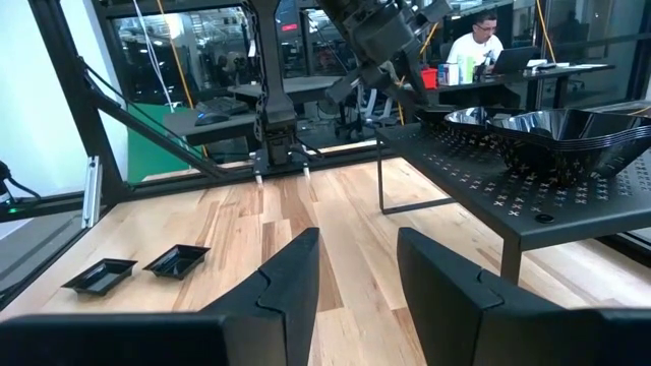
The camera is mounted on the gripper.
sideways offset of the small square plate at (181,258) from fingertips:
Left by 22.3 centimeters
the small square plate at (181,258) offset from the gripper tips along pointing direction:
29.3 centimeters
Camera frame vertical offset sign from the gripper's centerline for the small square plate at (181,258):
Down
